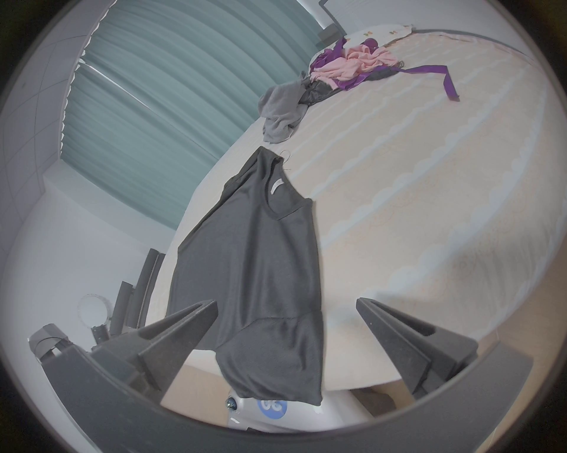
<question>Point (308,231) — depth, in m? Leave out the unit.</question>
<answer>0.180</answer>
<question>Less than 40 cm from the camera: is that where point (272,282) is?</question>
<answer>yes</answer>
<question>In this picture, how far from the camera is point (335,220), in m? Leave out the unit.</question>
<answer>0.167</answer>
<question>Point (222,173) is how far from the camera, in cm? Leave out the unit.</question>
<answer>76.7</answer>
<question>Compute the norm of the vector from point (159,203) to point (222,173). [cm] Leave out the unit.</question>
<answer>191.3</answer>
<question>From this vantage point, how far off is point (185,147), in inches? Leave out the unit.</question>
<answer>55.9</answer>
